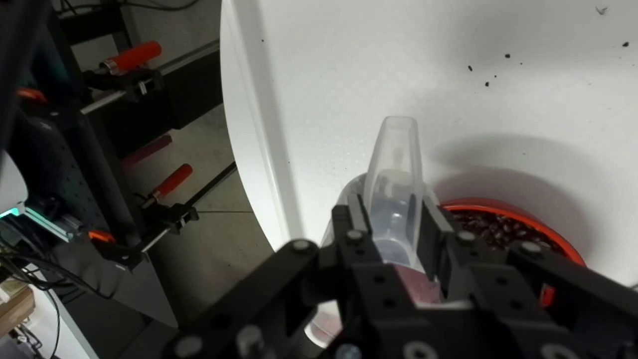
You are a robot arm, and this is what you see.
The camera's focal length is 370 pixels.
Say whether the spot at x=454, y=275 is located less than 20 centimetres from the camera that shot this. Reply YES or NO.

YES

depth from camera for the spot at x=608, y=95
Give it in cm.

Approximately 26 centimetres

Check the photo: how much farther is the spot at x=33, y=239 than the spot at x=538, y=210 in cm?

Approximately 27 centimetres

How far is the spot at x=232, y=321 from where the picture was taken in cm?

Approximately 9 centimetres

